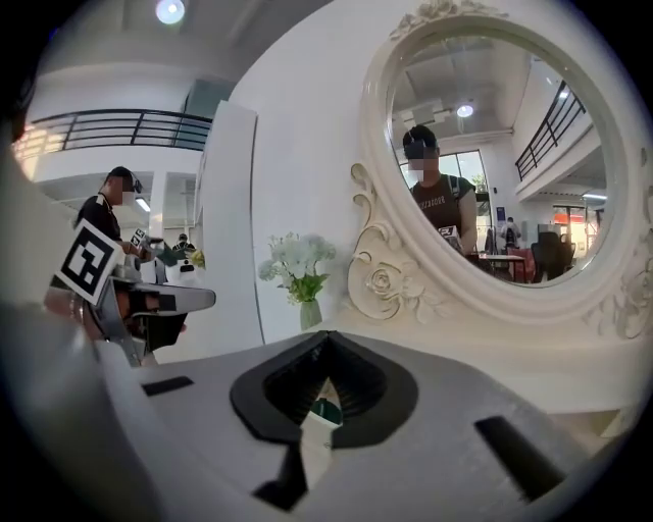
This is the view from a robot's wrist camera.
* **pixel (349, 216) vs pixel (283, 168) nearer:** pixel (349, 216)
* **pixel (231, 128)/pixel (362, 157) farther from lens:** pixel (231, 128)
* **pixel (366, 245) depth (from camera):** 289 mm
